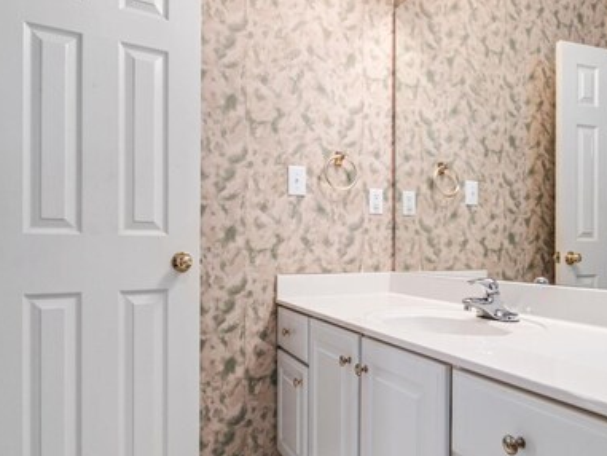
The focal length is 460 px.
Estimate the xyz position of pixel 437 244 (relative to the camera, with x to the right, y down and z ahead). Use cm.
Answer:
(55, 7, 184)

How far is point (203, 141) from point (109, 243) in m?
0.53

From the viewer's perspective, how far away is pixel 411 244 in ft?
6.49

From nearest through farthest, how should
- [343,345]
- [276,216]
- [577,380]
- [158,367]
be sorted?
[577,380]
[343,345]
[158,367]
[276,216]

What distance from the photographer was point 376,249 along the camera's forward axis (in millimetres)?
2063

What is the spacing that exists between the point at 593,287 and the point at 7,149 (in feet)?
5.60

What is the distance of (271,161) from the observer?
191 cm

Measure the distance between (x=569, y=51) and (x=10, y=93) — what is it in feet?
5.30

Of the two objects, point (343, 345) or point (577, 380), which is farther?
point (343, 345)

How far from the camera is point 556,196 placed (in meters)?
1.31

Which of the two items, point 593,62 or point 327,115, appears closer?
point 593,62

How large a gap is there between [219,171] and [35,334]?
0.82m

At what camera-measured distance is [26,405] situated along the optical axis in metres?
1.43

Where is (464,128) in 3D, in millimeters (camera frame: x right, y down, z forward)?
(621, -378, 1741)

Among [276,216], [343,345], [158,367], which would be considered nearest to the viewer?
[343,345]

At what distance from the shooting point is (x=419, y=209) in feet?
6.42

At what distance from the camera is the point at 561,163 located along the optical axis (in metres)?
1.31

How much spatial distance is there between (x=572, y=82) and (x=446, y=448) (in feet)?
3.48

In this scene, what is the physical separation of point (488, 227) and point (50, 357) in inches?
58.7

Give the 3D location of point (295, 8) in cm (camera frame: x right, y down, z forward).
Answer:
(-2, -90, 198)

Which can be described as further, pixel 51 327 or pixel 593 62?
pixel 51 327

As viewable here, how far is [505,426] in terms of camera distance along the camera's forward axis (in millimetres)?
720

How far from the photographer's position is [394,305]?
65.5 inches
